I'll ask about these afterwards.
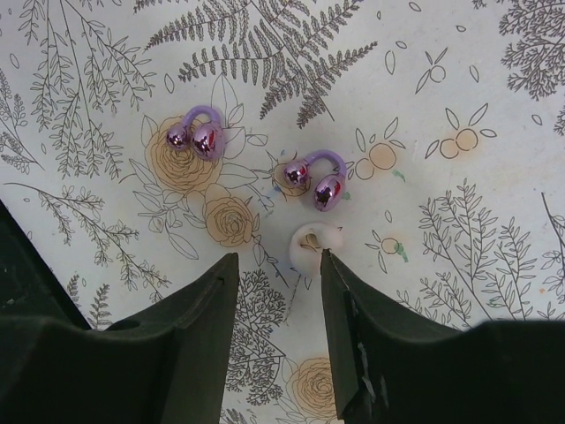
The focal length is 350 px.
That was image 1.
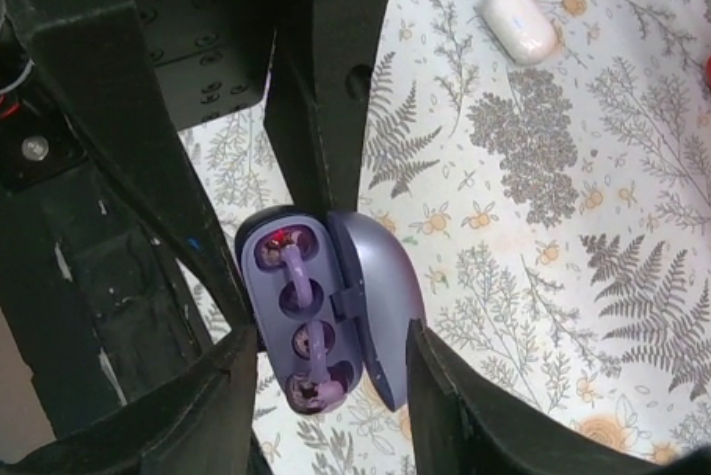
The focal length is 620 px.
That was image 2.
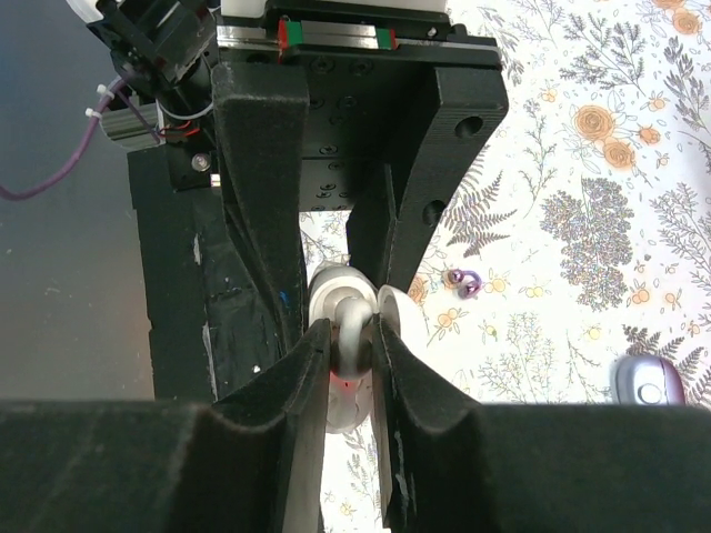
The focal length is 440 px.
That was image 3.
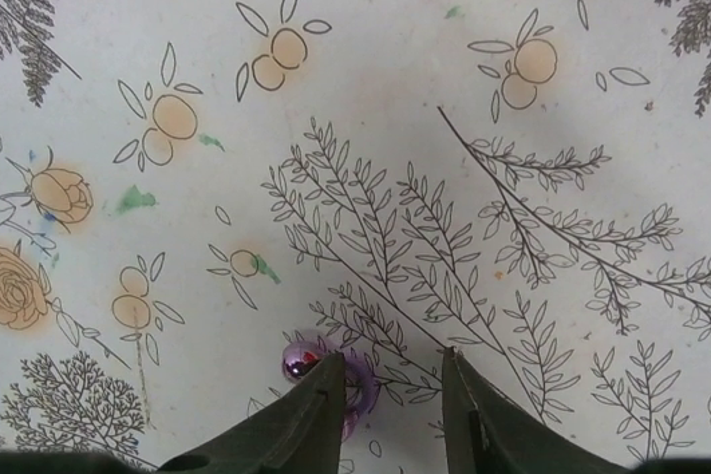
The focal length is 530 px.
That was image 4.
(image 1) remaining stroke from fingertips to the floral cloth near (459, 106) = 52 mm
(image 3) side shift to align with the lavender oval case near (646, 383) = Right: 240 mm
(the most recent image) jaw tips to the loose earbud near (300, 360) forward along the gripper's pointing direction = 6 mm
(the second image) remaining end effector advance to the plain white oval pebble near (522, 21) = 375 mm
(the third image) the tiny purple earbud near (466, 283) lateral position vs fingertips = Right: 103 mm
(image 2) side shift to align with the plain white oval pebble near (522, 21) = Right: 146 mm
